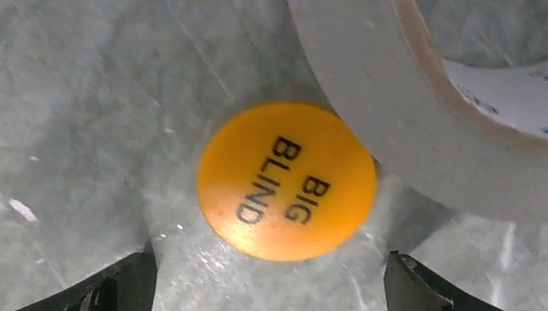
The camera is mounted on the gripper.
Can you see whether the surface at (255, 111) or the surface at (16, 245) is farther from the camera? Format: JSON
Answer: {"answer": "surface at (16, 245)"}
In three-dimensional space, how far apart are the surface at (408, 203) and the surface at (241, 217) in mm? Format: JSON
Answer: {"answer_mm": 48}
Distance of the surface at (255, 111) relative to the surface at (200, 234) in mm? Format: JSON
Answer: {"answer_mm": 43}
Figure out whether the surface at (241, 217) or the surface at (433, 134) is nearer the camera. Format: JSON
Answer: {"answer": "surface at (433, 134)"}
From the camera, how far is the surface at (200, 234) in mm? Format: JSON
Answer: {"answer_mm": 147}
Based on this photo, what's the distance between the surface at (433, 134) and the surface at (16, 245) in mm? Format: JSON
Answer: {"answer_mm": 125}
Along the viewing direction, how far away is the surface at (408, 203) in mm? Format: JSON
Answer: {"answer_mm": 143}
